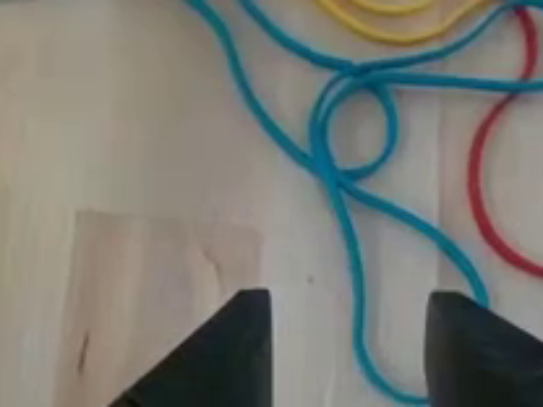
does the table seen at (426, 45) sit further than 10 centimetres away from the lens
yes
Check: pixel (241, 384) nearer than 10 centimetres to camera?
yes
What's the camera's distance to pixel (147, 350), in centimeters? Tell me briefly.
Its depth is about 19.0 centimetres.
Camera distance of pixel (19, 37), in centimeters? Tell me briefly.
Approximately 20.2 centimetres.
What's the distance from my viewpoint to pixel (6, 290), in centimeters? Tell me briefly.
Roughly 18.7 centimetres from the viewpoint.
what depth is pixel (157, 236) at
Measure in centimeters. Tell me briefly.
19.6 centimetres or so.
